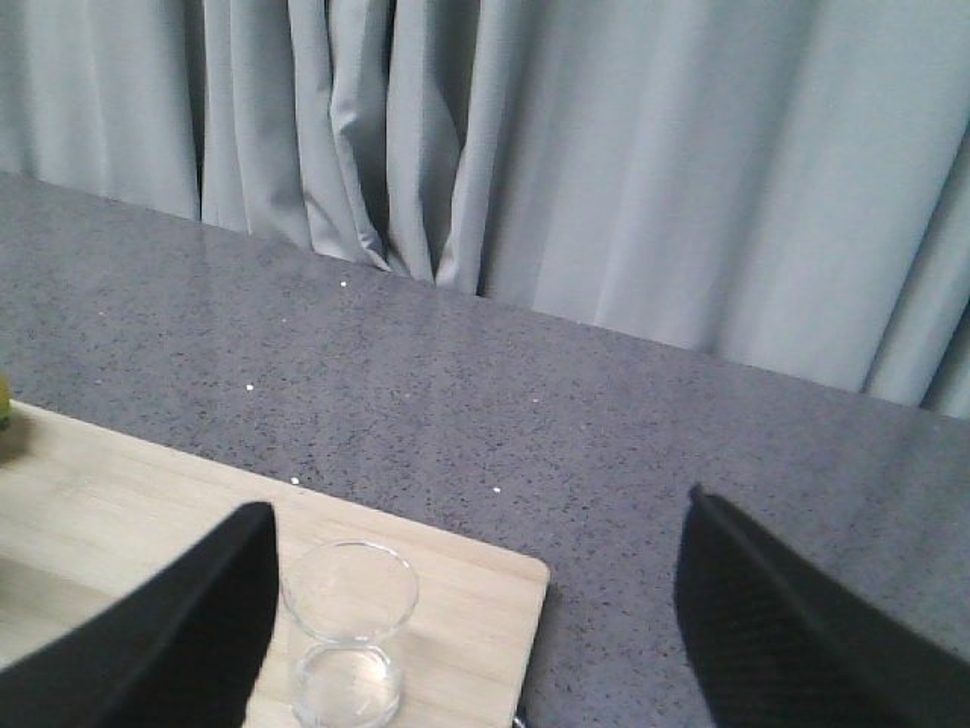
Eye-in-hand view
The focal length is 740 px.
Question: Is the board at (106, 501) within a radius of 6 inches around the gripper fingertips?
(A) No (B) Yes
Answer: (A)

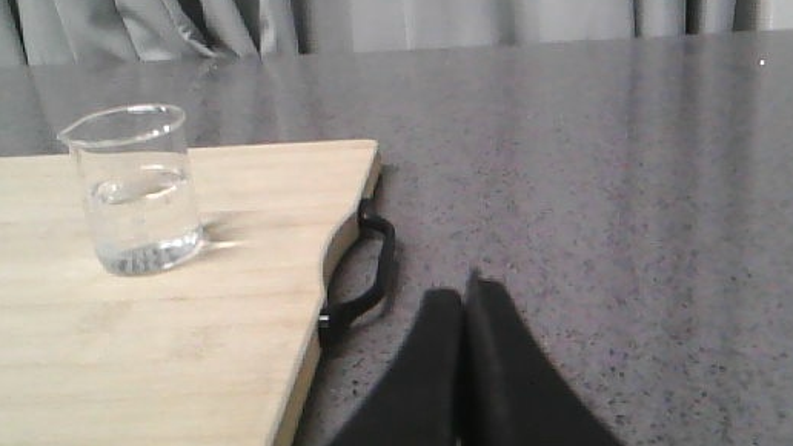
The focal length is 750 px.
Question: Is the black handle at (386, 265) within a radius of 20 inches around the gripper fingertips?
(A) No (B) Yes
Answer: (B)

